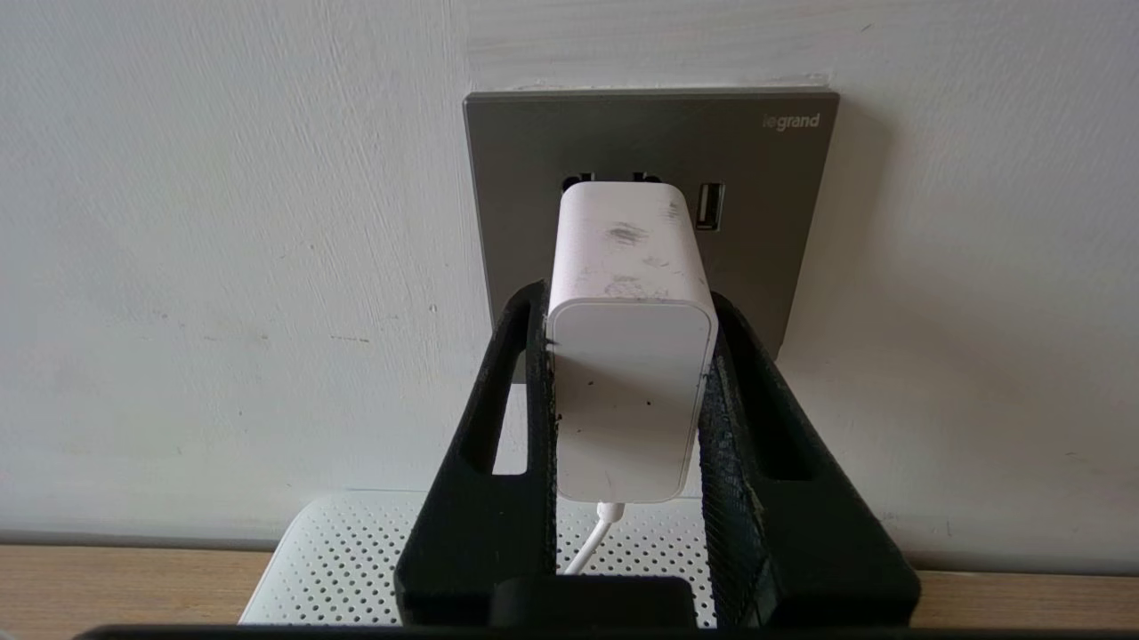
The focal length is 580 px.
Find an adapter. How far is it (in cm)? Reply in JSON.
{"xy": [631, 356], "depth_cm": 10.4}
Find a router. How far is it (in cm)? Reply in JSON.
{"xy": [356, 561], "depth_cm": 20.2}
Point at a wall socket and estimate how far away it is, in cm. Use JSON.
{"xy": [650, 143], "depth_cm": 12.9}
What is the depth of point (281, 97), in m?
0.137
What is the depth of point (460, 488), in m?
0.077
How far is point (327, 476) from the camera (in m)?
0.224
